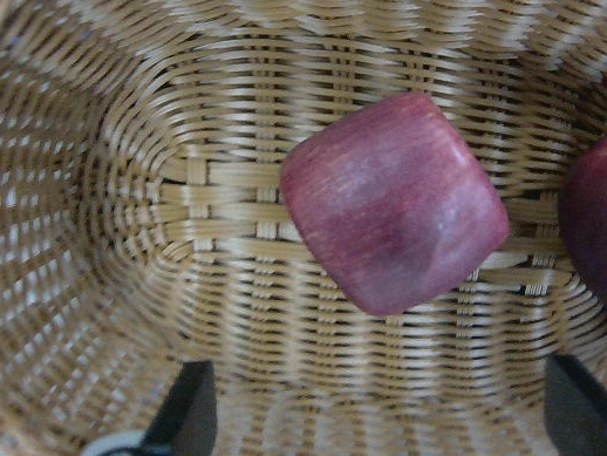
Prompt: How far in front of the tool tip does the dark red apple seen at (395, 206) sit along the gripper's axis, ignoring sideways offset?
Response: Looks like 0.016 m.

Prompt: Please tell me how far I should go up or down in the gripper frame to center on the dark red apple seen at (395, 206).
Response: Move 0.047 m up.

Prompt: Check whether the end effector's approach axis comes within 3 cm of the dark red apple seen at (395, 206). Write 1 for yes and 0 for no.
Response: 0

